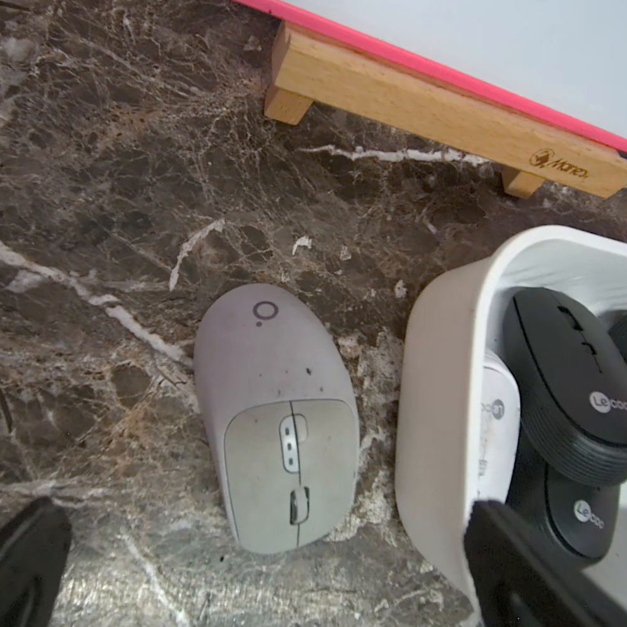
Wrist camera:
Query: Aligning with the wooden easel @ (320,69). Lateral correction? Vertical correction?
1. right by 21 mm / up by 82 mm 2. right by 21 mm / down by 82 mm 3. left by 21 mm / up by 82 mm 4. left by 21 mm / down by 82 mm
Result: 1
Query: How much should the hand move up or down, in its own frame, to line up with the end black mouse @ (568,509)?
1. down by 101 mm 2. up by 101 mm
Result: 1
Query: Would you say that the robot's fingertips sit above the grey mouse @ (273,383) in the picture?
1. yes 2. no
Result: 2
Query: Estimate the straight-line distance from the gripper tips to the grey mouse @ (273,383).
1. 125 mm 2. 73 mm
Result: 2
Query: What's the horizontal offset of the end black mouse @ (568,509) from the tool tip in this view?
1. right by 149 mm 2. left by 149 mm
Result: 1
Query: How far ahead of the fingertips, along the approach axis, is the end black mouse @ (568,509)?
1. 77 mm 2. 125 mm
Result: 1
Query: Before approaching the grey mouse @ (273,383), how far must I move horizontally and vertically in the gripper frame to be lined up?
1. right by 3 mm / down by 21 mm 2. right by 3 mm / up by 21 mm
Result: 1
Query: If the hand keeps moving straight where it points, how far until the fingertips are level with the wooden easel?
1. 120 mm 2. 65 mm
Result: 1
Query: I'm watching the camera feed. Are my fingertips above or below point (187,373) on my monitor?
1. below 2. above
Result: 1
